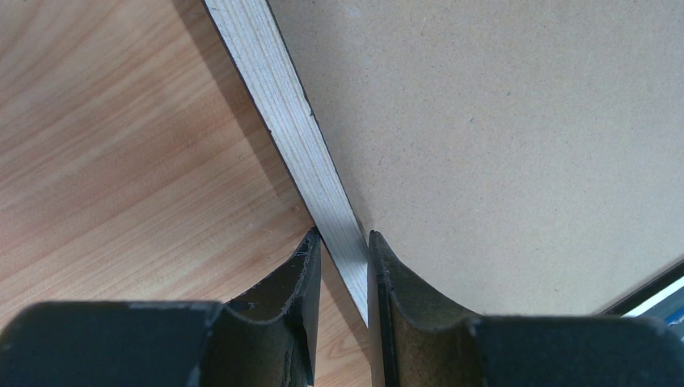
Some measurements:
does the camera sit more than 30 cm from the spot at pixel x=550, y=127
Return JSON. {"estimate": false}
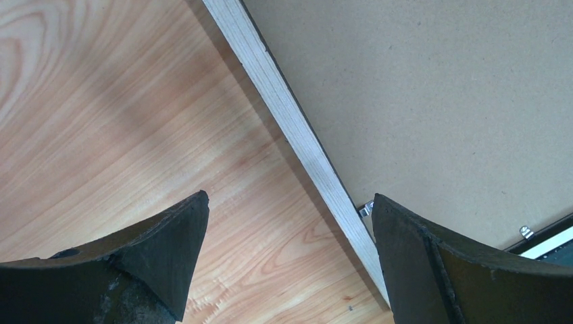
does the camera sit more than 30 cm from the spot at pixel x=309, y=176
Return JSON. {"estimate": false}
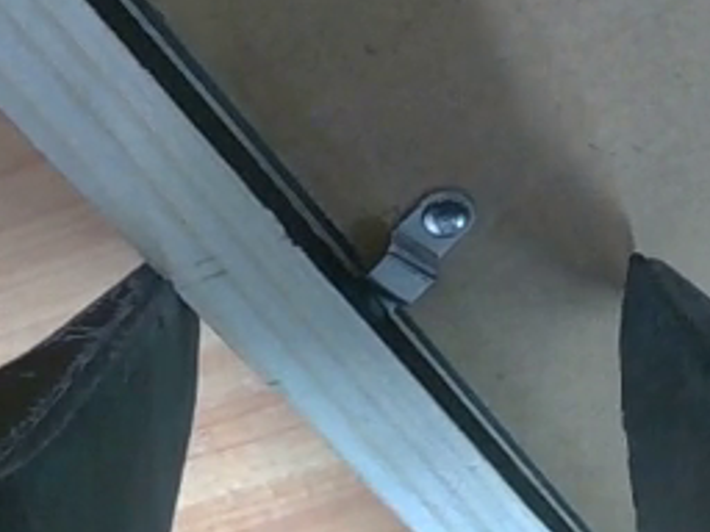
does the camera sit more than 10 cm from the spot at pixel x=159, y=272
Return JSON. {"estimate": true}
